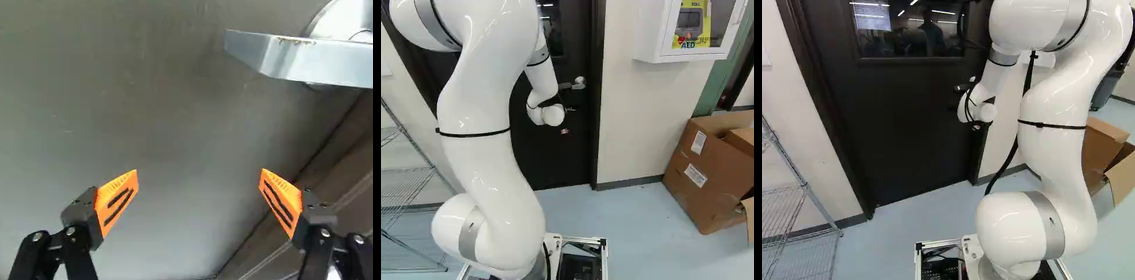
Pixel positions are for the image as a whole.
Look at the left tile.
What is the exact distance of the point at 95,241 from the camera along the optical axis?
0.122 meters

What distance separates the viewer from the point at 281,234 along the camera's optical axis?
0.342 m

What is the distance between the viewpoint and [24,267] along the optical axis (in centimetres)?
8.8

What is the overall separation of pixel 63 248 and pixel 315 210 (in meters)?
0.164

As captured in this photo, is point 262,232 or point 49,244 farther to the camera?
point 262,232

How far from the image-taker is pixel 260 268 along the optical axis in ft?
1.364

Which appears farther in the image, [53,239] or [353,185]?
[353,185]

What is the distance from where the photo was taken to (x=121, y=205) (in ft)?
0.523

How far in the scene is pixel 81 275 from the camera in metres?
0.085

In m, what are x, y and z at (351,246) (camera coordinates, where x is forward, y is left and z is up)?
(0.092, -0.100, -0.065)

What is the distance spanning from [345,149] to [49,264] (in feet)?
1.102

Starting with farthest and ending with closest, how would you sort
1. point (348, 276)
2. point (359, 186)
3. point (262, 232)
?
point (262, 232), point (359, 186), point (348, 276)

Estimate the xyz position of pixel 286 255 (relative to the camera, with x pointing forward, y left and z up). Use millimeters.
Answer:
(319, -203, -234)

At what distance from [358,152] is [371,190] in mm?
48

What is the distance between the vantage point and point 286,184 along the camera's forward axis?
0.475ft

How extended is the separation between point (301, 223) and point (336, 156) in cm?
18.7

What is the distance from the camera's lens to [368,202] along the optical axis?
0.589 feet
